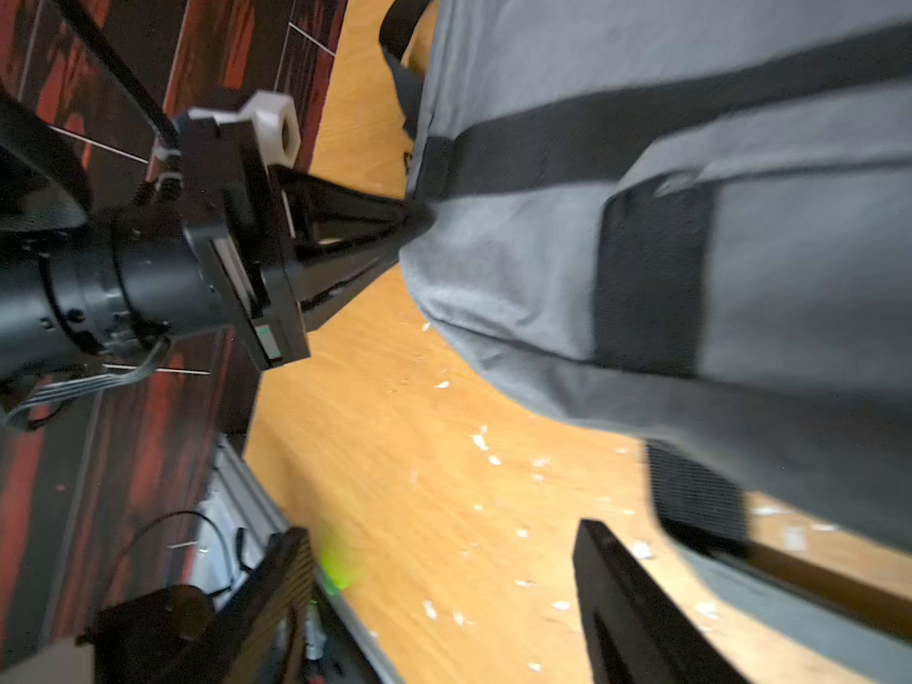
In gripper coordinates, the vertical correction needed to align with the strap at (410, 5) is 15.3 cm up.
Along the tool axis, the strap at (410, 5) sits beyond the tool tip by 39.0 cm.
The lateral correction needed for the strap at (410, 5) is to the left.
